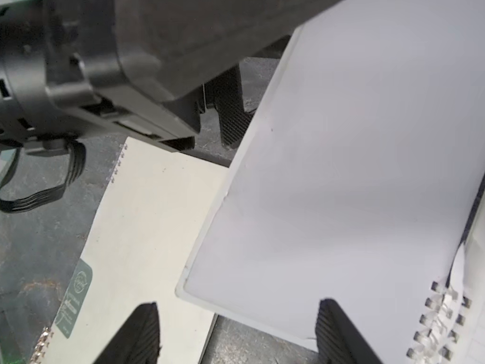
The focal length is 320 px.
Q: Numbering the items starting from the image's left edge, which gets number 1, the thin white page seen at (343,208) or the notebook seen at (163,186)? Return JSON.
A: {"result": "the notebook"}
Q: If this photo were cropped to just its left half, would most of the notebook survive the crop? Return JSON.
A: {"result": "yes"}
